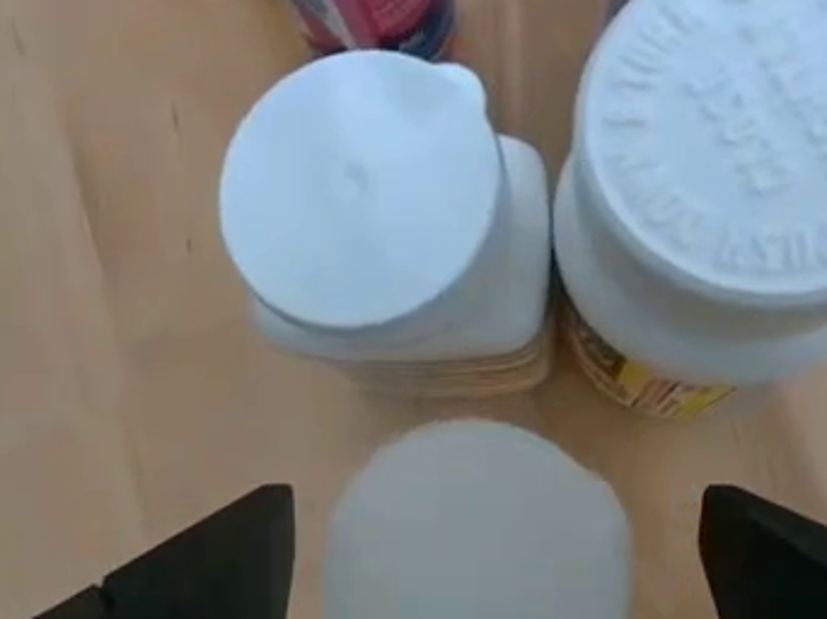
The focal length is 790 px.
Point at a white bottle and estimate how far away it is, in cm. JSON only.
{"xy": [380, 201], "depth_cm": 10.2}
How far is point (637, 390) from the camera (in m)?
0.146
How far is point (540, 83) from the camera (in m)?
0.190
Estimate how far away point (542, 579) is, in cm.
12.2
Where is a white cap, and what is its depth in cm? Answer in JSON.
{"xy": [784, 95], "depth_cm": 8.5}
